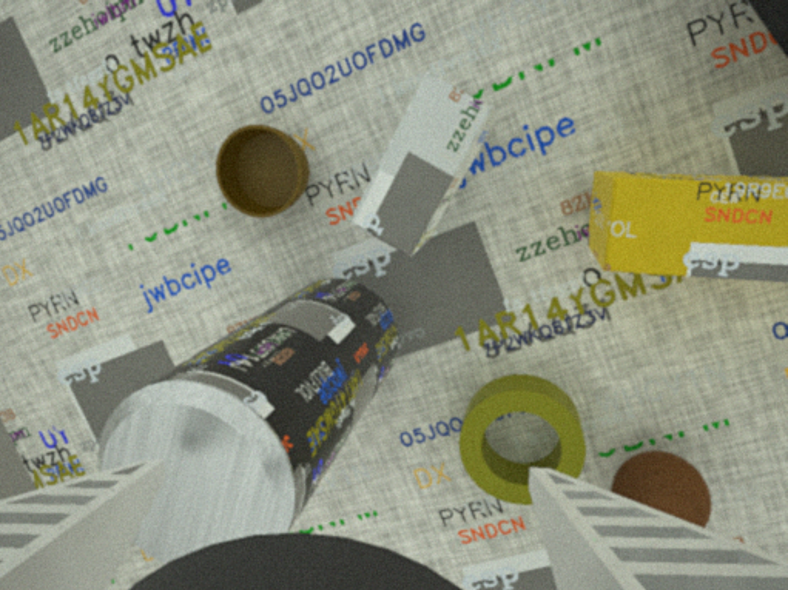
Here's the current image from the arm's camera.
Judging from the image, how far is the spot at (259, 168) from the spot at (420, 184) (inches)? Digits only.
3
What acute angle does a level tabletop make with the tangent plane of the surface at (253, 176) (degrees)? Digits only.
0
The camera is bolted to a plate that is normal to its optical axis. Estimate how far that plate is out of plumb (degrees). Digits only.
72
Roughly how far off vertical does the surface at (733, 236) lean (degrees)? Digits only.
90
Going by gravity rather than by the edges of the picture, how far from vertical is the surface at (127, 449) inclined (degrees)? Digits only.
90
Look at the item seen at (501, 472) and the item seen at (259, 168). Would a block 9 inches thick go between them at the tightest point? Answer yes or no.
no
